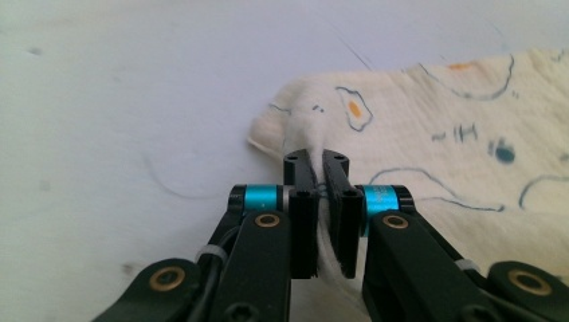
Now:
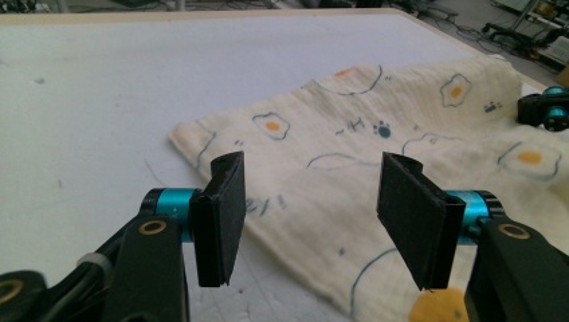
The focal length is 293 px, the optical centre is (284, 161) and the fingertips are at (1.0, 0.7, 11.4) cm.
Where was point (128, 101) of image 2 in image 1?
[129, 73]
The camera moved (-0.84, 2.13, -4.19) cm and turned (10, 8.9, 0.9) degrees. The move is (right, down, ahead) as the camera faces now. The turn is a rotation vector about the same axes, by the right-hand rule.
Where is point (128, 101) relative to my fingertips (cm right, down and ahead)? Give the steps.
In image 1: (129, 73)
Lens distortion: small
Corrected for the turn = (129, 73) rotated by (-10, -8.9, -0.9) degrees = (71, 124)
Parallax in x = 71 - 128 = -57 px
Pixels from centre = 71 - 284 = -213 px
Depth = (focal length · move right - pixels from centre · move ahead) / parallax = (293 · (-0.84) - (-213) · (-4.19)) / (-57) = (-246.12 - 892.47) / (-57) = -1138.59 / (-57) = 20.0 cm
Right of the camera ≈ -10.8 cm
Down from the camera ≈ -4.1 cm
Offset = (right, down, depth) - fingertips = (-10.8, -4.1, 20.0) - (1.0, 0.7, 11.4) = (-11.8, -4.8, 8.6) cm
Between the fingers? no
